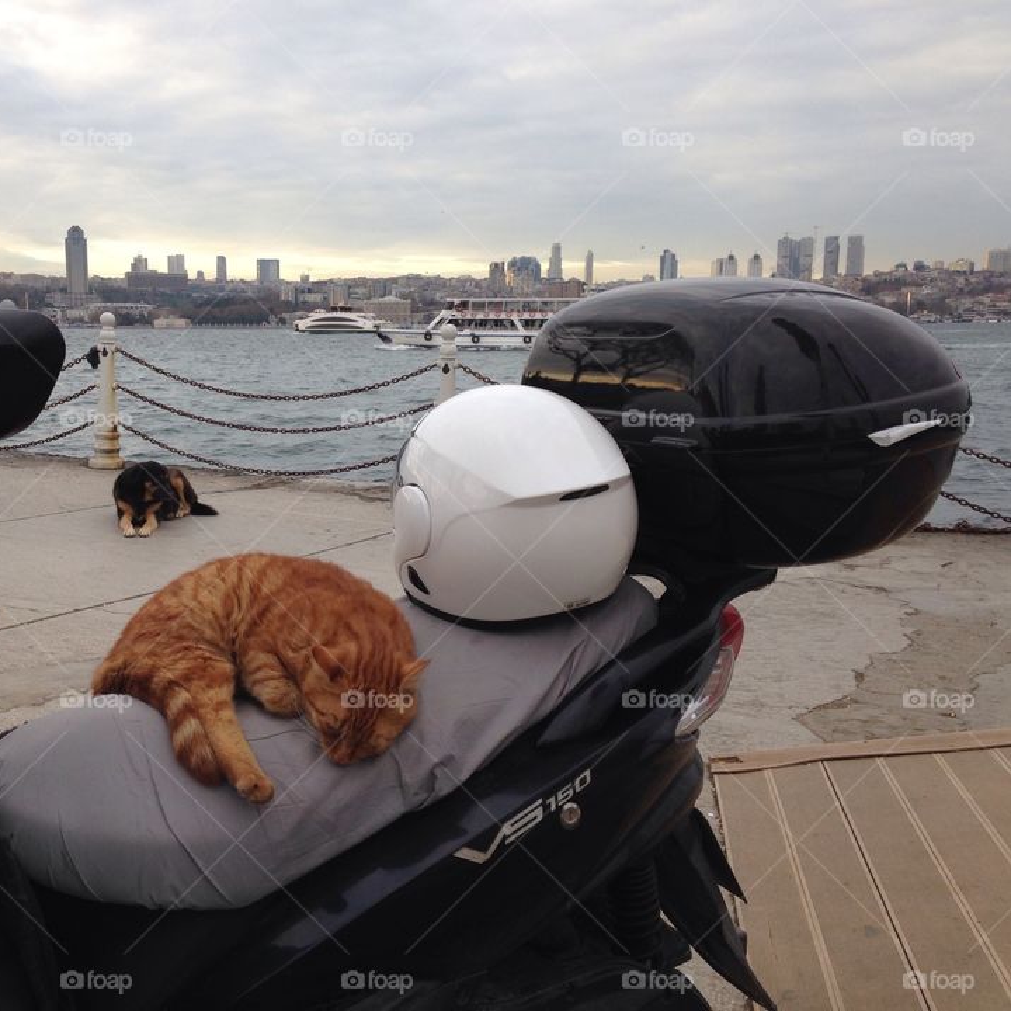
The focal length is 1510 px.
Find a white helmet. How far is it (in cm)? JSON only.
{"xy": [510, 506], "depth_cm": 147.5}
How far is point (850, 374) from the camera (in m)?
1.565
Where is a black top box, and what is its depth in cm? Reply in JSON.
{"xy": [763, 417], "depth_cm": 156.0}
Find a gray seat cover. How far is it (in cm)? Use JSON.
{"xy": [319, 809], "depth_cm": 138.6}
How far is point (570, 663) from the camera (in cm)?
153.0
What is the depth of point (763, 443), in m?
1.559
